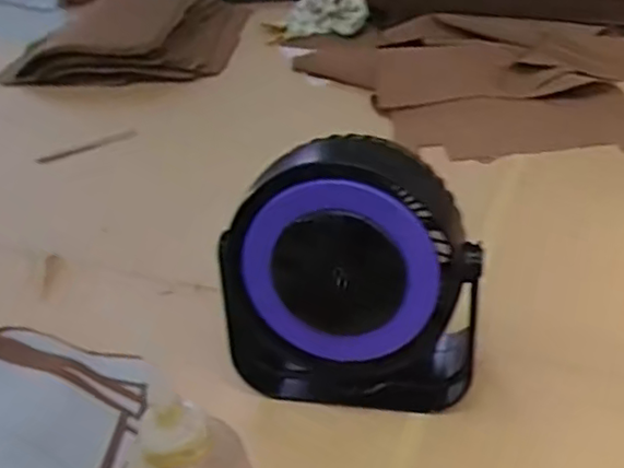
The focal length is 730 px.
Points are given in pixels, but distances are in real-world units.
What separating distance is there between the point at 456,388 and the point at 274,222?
0.148 metres

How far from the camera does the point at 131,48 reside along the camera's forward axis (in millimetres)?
934

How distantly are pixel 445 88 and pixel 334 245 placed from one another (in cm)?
39.7

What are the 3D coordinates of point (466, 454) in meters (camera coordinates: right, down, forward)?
(0.089, 0.128, 0.424)

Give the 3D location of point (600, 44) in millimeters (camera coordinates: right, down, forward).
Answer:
(328, -215, 831)

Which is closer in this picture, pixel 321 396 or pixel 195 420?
pixel 195 420

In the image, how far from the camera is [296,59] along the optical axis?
0.908 meters

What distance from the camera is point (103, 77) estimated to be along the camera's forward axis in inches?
35.44

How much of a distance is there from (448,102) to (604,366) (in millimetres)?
365

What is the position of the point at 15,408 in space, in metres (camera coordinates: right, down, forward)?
(-0.160, 0.094, 0.397)

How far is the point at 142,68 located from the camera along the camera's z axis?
2.989ft

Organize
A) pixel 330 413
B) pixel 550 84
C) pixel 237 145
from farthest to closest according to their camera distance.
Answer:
1. pixel 237 145
2. pixel 550 84
3. pixel 330 413

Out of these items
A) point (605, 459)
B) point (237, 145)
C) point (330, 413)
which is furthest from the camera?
point (237, 145)

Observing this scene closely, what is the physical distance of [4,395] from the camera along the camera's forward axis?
0.390m

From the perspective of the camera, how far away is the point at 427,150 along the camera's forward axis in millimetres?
696

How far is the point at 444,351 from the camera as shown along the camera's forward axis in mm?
465

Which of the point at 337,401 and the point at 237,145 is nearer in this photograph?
the point at 337,401

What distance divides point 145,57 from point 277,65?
167mm

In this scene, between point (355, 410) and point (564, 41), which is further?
point (564, 41)

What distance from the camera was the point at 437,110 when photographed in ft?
2.472

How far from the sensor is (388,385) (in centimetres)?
46.6

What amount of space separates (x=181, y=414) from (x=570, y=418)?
0.253 metres

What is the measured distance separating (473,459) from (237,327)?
0.163 m
